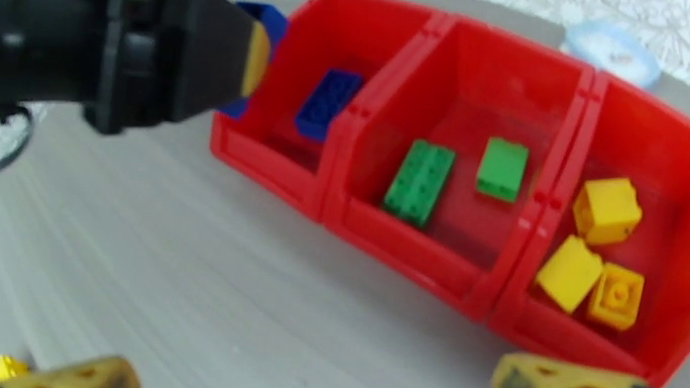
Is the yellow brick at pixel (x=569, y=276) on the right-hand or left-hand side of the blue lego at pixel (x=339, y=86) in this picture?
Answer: Right.
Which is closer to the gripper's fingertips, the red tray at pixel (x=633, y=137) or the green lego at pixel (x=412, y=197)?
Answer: The green lego.
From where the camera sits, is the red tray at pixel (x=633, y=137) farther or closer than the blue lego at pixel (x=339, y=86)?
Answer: Closer.
